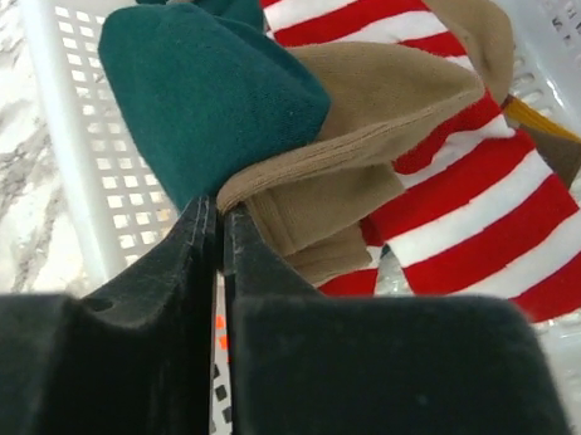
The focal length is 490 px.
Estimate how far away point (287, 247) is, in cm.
15.6
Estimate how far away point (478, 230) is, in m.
0.212
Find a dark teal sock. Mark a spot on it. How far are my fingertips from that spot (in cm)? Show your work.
Where the fingertips would meet: at (220, 211), depth ≈ 14.9 cm
Dark teal sock: at (215, 99), depth ≈ 15.0 cm
Ahead = object depth − fingertip depth = 15.0 − 14.9 = 0.1 cm
Right of the fingertips ≈ -0.2 cm
Down from the fingertips ≈ -3.4 cm
Straight-line distance = √(ahead² + right² + down²) = √(0.1² + (-0.2)² + (-3.4)²) = 3.4 cm
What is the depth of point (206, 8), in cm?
31.5
